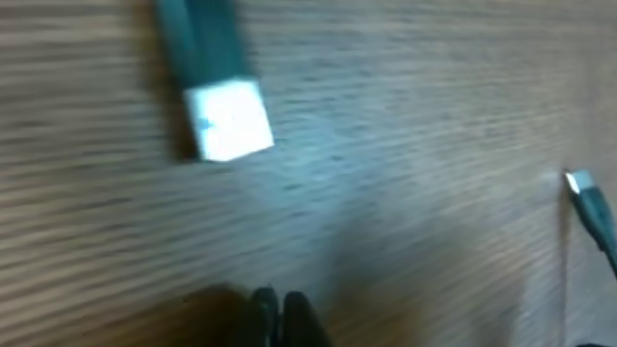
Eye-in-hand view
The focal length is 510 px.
(1) Sideways and up-down adjustment to point the claw at the flat plug at (213, 85) (cm)? Answer in a sentence.
Solution: Shift 1.1 centimeters left and 4.2 centimeters up.
(2) Along the approach axis only, how far from the fingertips to the flat plug at (213, 85) (cm)? Answer in a sentence.
Solution: I'd say 1.0 centimeters.
(3) How far do the fingertips need to slide left or right to match up with the smaller plug at (584, 193) (cm)? Tell me briefly.
Solution: Close to 10.5 centimeters right.
(4) How far forward of the tool tip is the smaller plug at (584, 193), along the tool axis (cm)? Tell me briefly.
Solution: Close to 8.0 centimeters.
